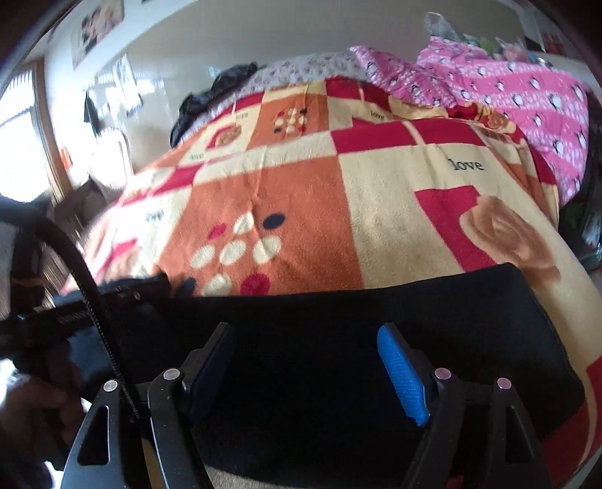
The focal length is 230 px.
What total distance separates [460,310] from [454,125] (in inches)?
14.53

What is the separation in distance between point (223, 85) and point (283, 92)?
1.101 ft

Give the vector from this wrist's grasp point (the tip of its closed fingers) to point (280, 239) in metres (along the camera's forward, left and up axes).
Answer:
(0.104, 0.024, 0.064)

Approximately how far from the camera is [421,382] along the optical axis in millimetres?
64

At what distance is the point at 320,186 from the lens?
0.929 feet

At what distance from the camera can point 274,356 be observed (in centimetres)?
11.8

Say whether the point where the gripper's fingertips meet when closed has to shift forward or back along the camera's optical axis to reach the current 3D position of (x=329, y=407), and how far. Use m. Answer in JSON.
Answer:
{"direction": "back", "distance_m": 0.030}

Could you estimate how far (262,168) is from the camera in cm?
33.1

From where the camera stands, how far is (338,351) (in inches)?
4.45

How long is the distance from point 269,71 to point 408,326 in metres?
1.148

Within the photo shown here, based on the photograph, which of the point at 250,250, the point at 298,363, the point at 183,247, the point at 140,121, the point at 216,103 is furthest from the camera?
the point at 140,121

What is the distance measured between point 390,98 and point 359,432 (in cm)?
103.7

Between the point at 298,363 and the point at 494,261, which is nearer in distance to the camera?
the point at 298,363

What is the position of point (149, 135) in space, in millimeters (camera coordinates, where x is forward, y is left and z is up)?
(1188, 1095, 935)

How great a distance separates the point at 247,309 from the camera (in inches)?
5.69

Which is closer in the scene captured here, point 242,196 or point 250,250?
point 250,250

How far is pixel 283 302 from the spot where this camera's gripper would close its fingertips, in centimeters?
2.4

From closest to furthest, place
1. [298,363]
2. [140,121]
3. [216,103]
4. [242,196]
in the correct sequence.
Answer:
[298,363] < [242,196] < [216,103] < [140,121]

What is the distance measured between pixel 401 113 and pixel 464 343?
3.089ft

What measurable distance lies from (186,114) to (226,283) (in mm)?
1138

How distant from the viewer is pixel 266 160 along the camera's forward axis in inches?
13.18

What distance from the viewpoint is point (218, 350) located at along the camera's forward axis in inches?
3.27

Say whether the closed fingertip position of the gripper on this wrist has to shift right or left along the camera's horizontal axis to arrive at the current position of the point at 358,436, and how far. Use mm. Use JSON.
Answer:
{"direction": "right", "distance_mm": 25}

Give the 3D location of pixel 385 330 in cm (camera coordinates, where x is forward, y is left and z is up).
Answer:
(9.8, -3.7, -2.9)

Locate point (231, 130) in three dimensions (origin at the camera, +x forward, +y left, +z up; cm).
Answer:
(71.5, 26.0, 49.8)

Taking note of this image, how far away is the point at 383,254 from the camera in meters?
0.184

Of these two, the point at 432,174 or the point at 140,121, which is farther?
the point at 140,121
